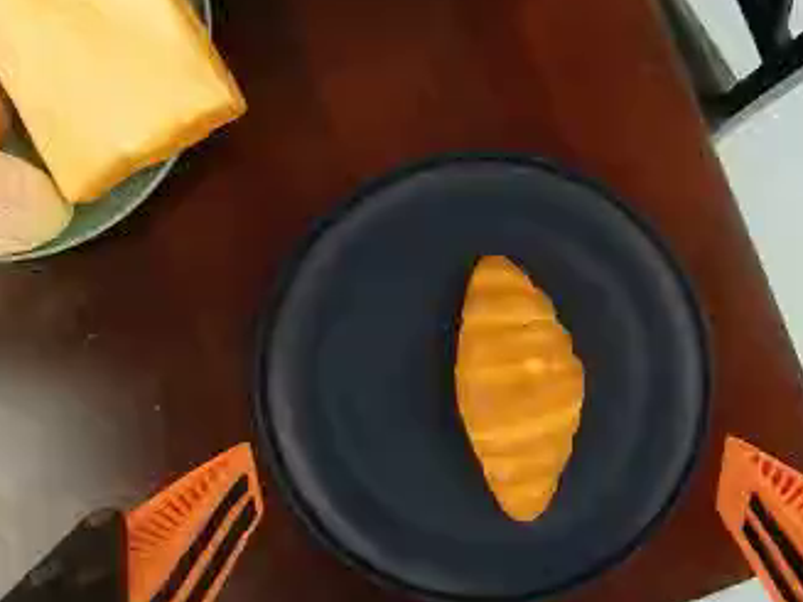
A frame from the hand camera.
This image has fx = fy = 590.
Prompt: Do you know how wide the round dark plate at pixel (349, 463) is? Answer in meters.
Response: Somewhere near 0.256 m.

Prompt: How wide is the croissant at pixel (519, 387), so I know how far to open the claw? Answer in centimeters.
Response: That'd be about 6.8 cm.

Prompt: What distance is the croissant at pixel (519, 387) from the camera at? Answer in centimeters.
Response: About 30.1 cm from the camera.

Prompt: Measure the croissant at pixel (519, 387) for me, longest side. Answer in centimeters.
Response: I make the croissant at pixel (519, 387) about 13.7 cm.

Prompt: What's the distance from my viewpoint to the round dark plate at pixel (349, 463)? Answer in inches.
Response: About 13.7 in from the camera.

